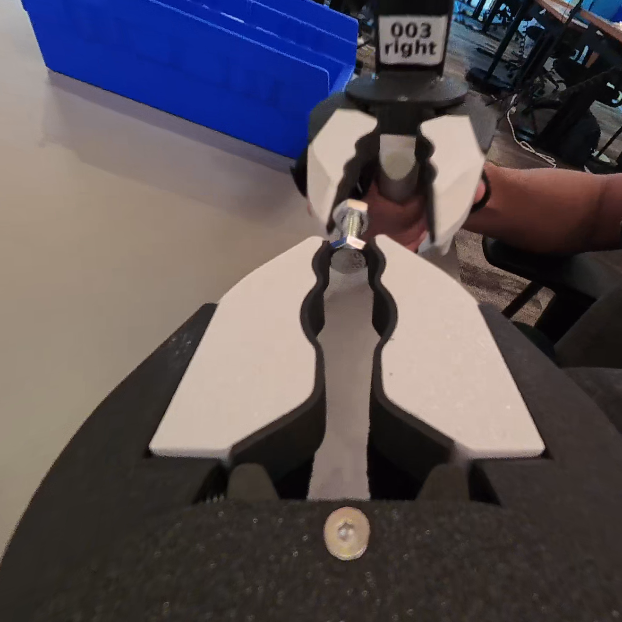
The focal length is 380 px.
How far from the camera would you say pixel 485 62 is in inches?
148.75

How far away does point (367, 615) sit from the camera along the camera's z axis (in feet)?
0.151

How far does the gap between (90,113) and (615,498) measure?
44.7 centimetres

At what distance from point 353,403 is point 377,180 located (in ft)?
0.465

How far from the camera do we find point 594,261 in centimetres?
46.0

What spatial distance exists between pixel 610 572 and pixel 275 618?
0.042 meters

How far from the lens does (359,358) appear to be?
0.880 feet

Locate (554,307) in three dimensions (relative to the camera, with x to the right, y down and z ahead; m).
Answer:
(0.337, -0.007, 0.485)

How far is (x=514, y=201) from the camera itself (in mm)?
351

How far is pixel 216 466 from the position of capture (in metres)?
0.067

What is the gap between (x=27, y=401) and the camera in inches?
8.30

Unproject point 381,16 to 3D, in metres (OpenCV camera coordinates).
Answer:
(0.042, -0.171, 0.198)

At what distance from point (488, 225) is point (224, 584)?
0.402 meters

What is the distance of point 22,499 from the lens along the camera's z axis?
0.189 meters

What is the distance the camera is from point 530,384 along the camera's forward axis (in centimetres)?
7.1

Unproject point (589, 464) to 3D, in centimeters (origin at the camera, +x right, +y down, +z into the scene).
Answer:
(4.5, 2.4, 5.9)
